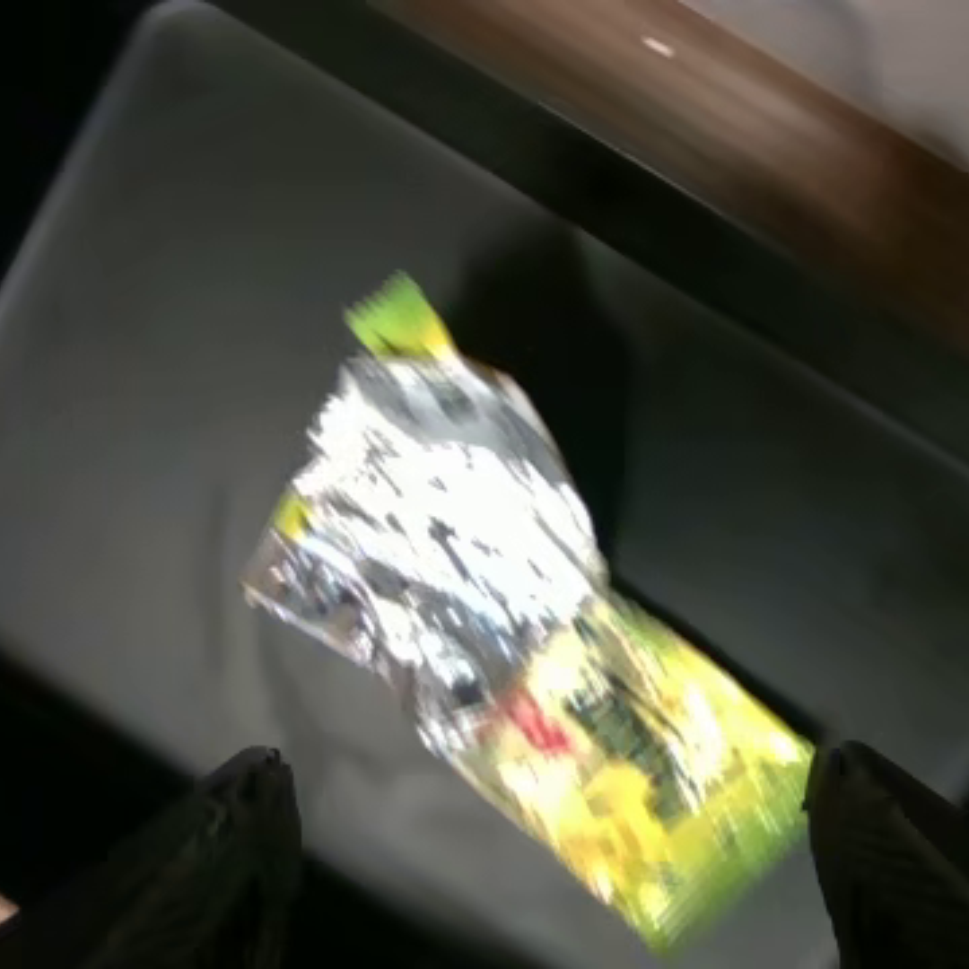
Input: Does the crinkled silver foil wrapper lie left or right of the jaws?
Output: Left
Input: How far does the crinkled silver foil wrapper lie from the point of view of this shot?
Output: ~7.5 in
